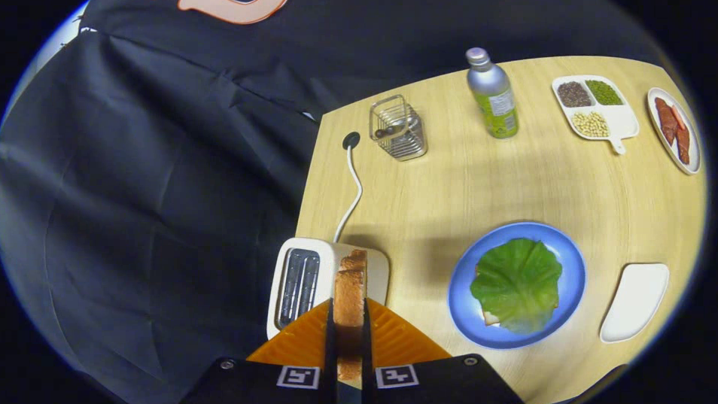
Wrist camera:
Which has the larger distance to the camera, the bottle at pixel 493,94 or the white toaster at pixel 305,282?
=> The white toaster
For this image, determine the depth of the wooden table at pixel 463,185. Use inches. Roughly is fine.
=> Roughly 15 in
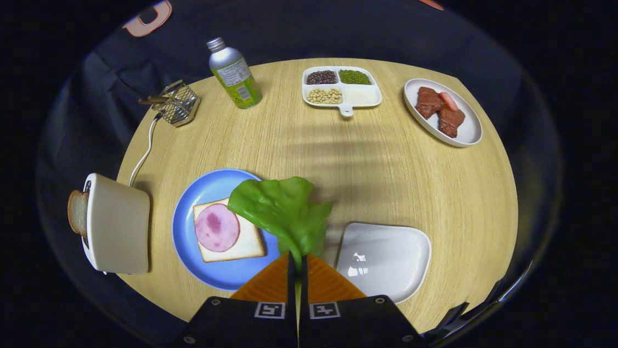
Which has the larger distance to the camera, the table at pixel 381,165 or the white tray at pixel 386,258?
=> The table
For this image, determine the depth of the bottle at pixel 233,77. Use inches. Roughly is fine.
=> Roughly 10 in
